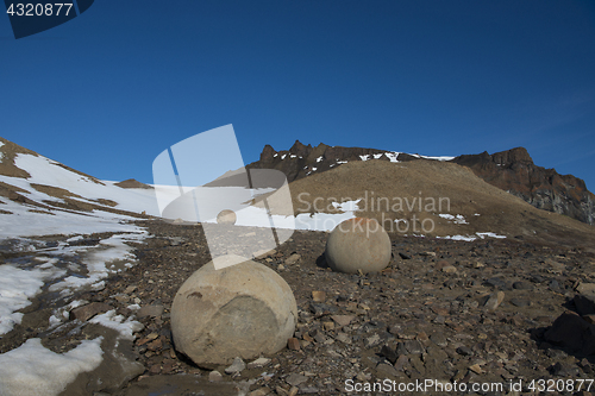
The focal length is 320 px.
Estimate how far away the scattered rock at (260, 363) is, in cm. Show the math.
Opposite edges: (249, 367), (269, 358)
Real size ≈ 34.6 cm
Apparent size = √((269 - 249)² + (367 - 358)²) = 22 px
Distance from the camera = focal length · real size / apparent size = 320 · 34.6 / 22 = 503.3 cm
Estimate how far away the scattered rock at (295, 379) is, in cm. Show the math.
Opposite edges: (285, 377), (306, 381)
Real size ≈ 30.1 cm
Apparent size = √((306 - 285)² + (381 - 377)²) = 21 px
Distance from the camera = focal length · real size / apparent size = 320 · 30.1 / 21 = 458.7 cm
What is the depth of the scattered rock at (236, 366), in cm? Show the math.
Opposite edges: (240, 357), (226, 373)
Real size ≈ 31.9 cm
Apparent size = √((240 - 226)² + (373 - 357)²) = 21 px
Distance from the camera = focal length · real size / apparent size = 320 · 31.9 / 21 = 486.1 cm
